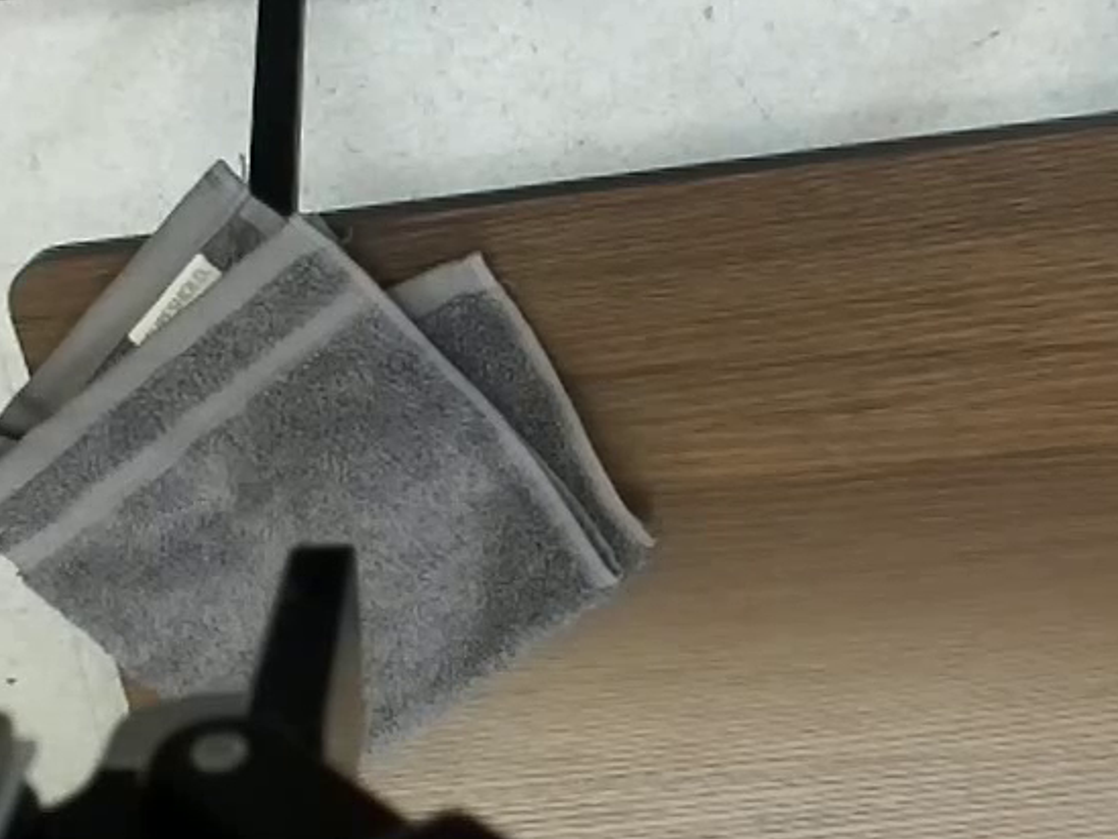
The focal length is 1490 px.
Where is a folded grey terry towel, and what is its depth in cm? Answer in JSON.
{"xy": [324, 483], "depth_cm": 48.7}
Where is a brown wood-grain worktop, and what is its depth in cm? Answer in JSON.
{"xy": [1004, 451], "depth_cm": 49.1}
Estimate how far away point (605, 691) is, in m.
0.539
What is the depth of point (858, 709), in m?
0.539
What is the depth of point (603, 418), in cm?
49.1
